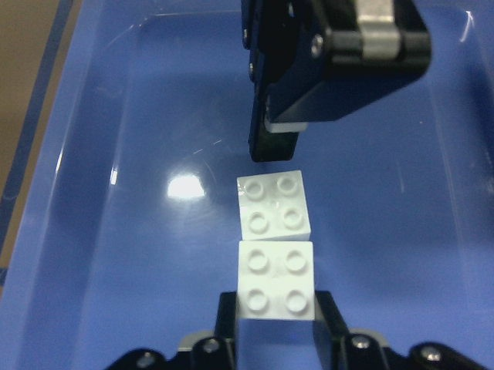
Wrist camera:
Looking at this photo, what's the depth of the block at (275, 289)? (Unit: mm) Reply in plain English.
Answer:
Measured from the camera, the block at (275, 289) is 149 mm away.
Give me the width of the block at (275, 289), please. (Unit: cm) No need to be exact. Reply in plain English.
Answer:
The width across the block at (275, 289) works out to 3 cm.
